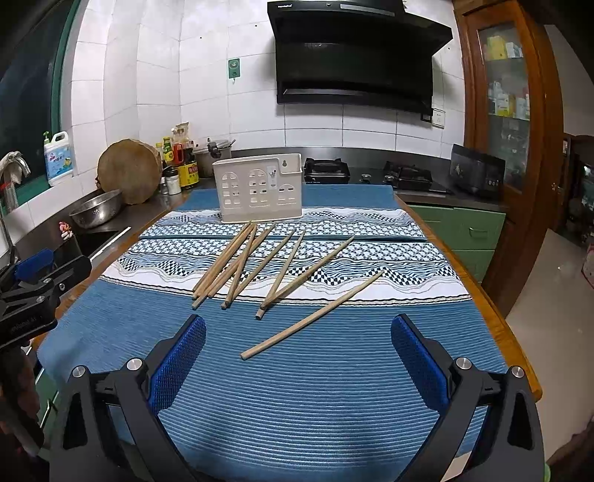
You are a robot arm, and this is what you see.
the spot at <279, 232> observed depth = 0.46 m
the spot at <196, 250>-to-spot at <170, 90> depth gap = 0.51 m
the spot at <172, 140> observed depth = 0.94 m
